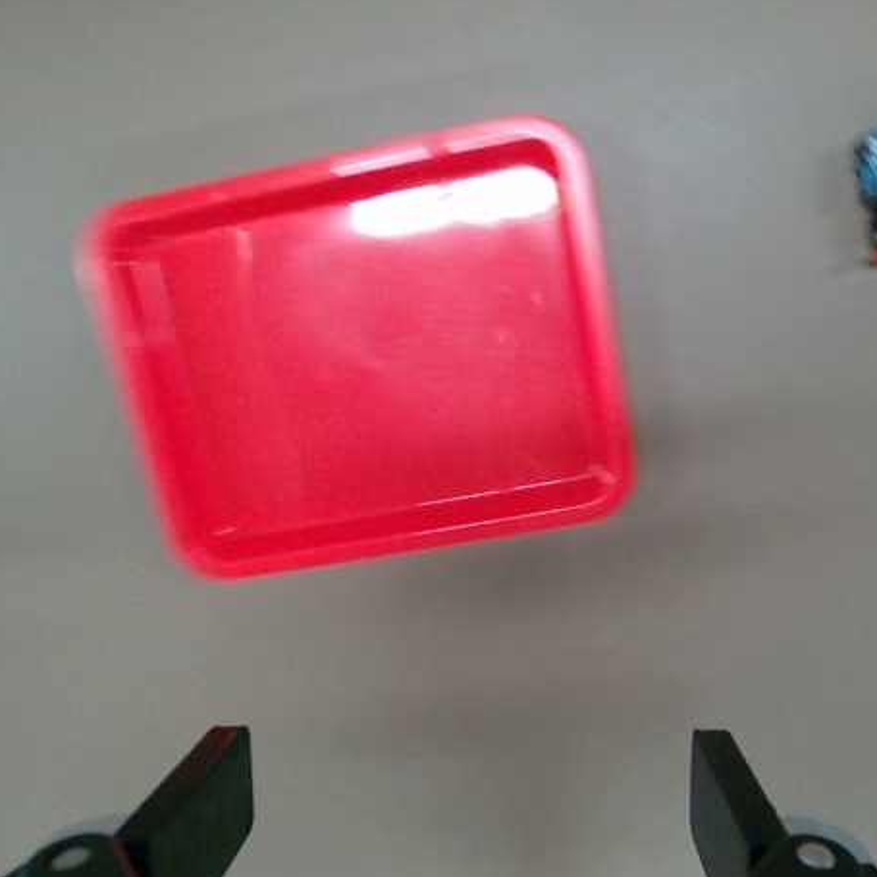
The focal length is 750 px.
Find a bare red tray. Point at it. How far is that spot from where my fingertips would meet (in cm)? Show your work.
Where the fingertips would meet: pixel (473, 745), depth ≈ 16.4 cm
Bare red tray: pixel (359, 359), depth ≈ 52.1 cm
Forward = object depth - fingertip depth = 52.1 - 16.4 = 35.7 cm
Right of the fingertips ≈ -10.2 cm
Down from the fingertips ≈ -13.5 cm
Straight-line distance = sqrt(forward^2 + right^2 + down^2) = sqrt(35.7^2 + (-10.2)^2 + (-13.5)^2) = 39.5 cm
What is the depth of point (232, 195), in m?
0.474
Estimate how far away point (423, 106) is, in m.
0.483
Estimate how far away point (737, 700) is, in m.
0.568
